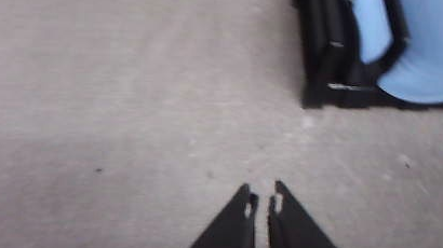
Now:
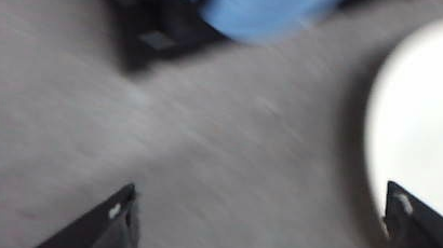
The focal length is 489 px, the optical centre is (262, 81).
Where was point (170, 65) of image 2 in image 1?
[336, 107]
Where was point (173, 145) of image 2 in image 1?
[324, 163]
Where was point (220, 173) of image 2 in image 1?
[355, 196]
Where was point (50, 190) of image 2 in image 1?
[232, 164]
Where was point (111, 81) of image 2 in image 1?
[291, 105]
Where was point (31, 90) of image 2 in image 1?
[237, 94]
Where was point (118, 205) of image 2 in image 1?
on the gripper
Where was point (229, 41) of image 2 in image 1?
[385, 104]
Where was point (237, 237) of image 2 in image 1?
out of view
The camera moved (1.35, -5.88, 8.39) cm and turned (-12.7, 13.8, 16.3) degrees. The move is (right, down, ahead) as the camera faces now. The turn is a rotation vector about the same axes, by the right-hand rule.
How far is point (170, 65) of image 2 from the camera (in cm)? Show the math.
In image 1: (336, 107)
Lens distortion: small
Corrected for the turn = (336, 107) rotated by (12.7, -13.8, -16.3) degrees = (208, -6)
Shift in y = -6 - 65 = -71 px
Pixels from centre = -6 - 81 = -87 px
Depth = (focal length * move down - pixels from centre * move ahead) / shift = (489 * (-5.88) - (-87) * 8.39) / (-71) = (-2875.32 - (-729.93)) / (-71) = -2145.39 / (-71) = 30.2 cm
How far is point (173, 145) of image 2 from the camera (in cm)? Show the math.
In image 1: (324, 163)
Lens distortion: small
Corrected for the turn = (324, 163) rotated by (12.7, -13.8, -16.3) degrees = (212, 51)
Shift in y = 51 - 145 = -94 px
Pixels from centre = 51 - 81 = -30 px
Depth = (focal length * move down - pixels from centre * move ahead) / shift = (489 * (-5.88) - (-30) * 8.39) / (-94) = (-2875.32 - (-251.7)) / (-94) = -2623.62 / (-94) = 27.9 cm
